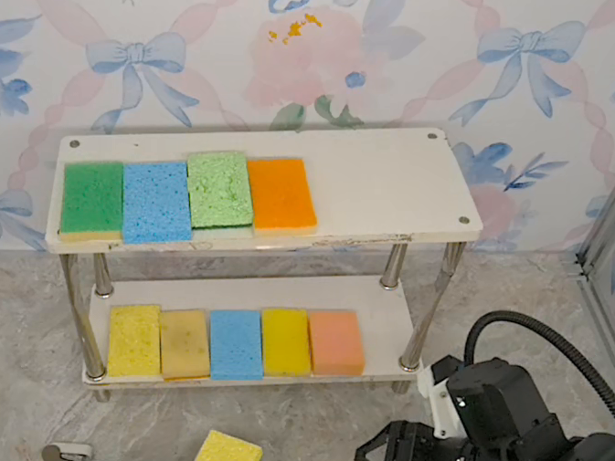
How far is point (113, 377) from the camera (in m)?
0.988
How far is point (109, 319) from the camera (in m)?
1.044
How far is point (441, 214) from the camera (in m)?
0.792
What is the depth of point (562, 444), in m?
0.574
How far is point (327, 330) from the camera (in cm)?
103.1
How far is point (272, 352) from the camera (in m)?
0.984
